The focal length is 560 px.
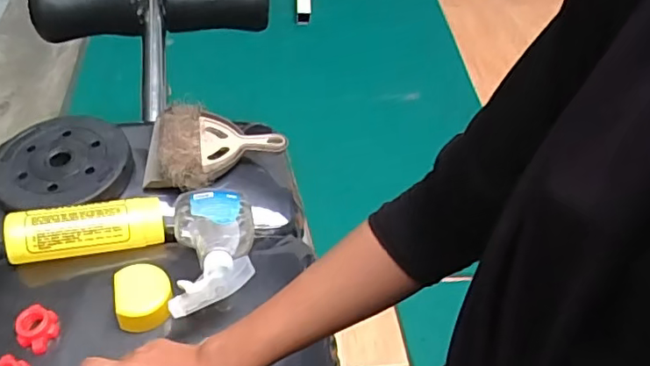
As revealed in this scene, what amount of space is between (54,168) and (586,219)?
658 millimetres

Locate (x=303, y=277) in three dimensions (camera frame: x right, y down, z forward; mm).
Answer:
(-17, 74, 436)

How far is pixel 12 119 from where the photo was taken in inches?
61.86

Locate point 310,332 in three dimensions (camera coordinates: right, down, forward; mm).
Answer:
(-12, 114, 428)

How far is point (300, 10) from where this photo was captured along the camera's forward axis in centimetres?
200.3

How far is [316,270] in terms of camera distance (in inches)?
17.13

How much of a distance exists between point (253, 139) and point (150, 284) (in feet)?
0.926

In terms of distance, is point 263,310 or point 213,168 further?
point 213,168

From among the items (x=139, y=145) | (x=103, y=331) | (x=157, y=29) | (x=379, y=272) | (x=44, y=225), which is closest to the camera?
(x=379, y=272)

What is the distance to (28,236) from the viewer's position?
604mm

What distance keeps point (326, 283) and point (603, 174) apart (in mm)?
249

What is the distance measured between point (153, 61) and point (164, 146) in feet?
1.338

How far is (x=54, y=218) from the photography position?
0.621 meters

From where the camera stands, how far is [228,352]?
0.431 m

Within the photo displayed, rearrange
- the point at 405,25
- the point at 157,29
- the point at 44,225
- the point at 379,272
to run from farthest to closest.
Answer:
the point at 405,25, the point at 157,29, the point at 44,225, the point at 379,272

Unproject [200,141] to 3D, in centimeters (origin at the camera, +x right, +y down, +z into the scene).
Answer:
(-17.2, -5.6, 75.9)

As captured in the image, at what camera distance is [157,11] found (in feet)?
3.668

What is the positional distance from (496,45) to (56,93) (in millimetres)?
1504

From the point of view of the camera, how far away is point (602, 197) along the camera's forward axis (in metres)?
0.212

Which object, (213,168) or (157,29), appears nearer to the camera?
(213,168)

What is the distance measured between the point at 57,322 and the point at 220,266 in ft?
0.613

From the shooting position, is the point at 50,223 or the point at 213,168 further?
the point at 213,168

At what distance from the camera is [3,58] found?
1744 millimetres
